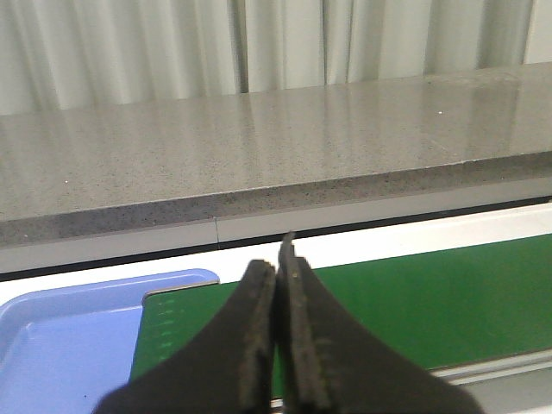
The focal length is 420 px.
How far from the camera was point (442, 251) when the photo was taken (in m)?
0.474

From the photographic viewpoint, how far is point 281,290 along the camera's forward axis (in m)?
0.111

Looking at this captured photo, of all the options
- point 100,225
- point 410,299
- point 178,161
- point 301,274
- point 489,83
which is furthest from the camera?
point 489,83

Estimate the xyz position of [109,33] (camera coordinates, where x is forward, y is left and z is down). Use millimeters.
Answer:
(1093, 430, -397)

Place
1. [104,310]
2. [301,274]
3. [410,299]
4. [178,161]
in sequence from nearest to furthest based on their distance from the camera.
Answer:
[301,274] < [410,299] < [104,310] < [178,161]

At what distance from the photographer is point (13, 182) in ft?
2.238

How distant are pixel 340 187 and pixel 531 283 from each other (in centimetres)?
27.4

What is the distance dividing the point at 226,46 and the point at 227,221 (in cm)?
67.9

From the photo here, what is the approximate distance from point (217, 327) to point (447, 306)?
369 mm

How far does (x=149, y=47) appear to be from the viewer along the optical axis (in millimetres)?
1130

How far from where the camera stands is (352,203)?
2.101 feet

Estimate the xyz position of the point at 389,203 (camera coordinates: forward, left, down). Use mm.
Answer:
(654, -174, 24)

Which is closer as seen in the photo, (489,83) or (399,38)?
(489,83)

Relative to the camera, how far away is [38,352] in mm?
473

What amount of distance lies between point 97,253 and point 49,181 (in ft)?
0.516

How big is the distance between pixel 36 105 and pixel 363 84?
89.5cm

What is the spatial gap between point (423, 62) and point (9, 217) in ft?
3.632

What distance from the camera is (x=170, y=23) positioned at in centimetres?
109.3

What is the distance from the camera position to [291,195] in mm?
616

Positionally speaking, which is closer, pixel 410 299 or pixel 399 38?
pixel 410 299

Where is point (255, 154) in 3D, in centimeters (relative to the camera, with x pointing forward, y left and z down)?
(73.3, 3.7, -5.7)

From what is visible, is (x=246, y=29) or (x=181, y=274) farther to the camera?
(x=246, y=29)

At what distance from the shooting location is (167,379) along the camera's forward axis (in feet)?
0.211
